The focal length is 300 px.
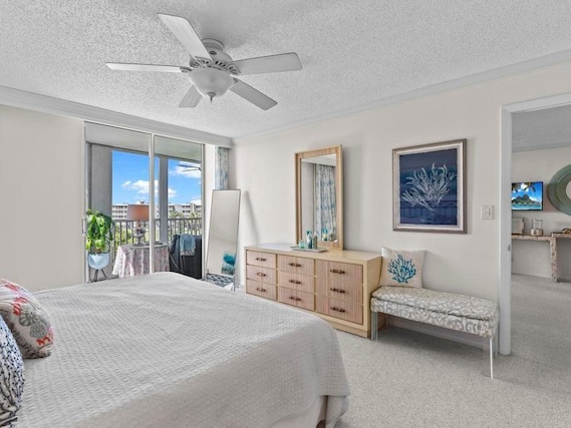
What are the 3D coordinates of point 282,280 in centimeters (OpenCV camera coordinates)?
(-4, 82, 371)

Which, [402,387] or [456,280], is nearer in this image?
[402,387]

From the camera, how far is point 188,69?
6.51 feet

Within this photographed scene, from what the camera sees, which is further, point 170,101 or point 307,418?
point 170,101

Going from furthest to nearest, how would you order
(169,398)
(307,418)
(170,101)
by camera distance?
(170,101) → (307,418) → (169,398)

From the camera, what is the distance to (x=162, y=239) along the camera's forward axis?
4440 millimetres

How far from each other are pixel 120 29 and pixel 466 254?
3291 mm

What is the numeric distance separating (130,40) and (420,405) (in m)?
3.14

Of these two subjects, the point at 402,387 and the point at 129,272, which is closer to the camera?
the point at 402,387

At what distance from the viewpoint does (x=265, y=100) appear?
2.43 metres

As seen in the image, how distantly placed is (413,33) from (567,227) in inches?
217

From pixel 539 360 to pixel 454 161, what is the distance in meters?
1.81

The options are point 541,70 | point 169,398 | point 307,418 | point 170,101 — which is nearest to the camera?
point 169,398

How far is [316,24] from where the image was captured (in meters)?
1.92

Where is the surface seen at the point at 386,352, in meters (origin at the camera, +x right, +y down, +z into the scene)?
(0.90, 1.24, 2.70)

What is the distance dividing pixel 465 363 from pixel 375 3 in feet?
8.96

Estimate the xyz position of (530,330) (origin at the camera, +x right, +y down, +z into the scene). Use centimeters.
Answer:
(249, 119, 311)

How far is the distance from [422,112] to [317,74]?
1199mm

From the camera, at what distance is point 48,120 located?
10.8ft

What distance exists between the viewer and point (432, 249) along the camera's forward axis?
3.02 meters

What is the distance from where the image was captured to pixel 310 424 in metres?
1.52

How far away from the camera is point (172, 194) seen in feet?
14.9

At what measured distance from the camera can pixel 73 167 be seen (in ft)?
11.4
